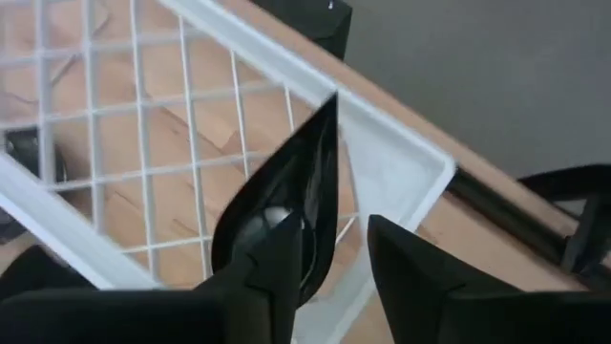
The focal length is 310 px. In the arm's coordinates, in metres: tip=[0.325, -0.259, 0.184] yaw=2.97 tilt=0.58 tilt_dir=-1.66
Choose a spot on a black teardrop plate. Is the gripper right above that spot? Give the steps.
Black teardrop plate: pixel (291, 186)
Going straight down, the gripper lands at: (333, 228)
Error right in the picture ~ -0.017 m
Error up in the picture ~ 0.016 m
Picture right, in the arm's axes = (cos(yaw), sin(yaw)) = (cos(2.97), sin(2.97)) = (-0.985, 0.171)
Picture up, in the arm's axes = (-sin(yaw), cos(yaw)) = (-0.171, -0.985)
Move = error right * picture right + error up * picture up = -0.017 * (-0.985, 0.171) + 0.016 * (-0.171, -0.985) = (0.014, -0.019) m
Goal = tip + move = (0.325, -0.259) + (0.014, -0.019) = (0.339, -0.278) m
Distance to move = sqrt(0.014**2 + (-0.019)**2) = 0.024 m
Lined up (within 0.02 m)? 0.024 >= 0.02, so no
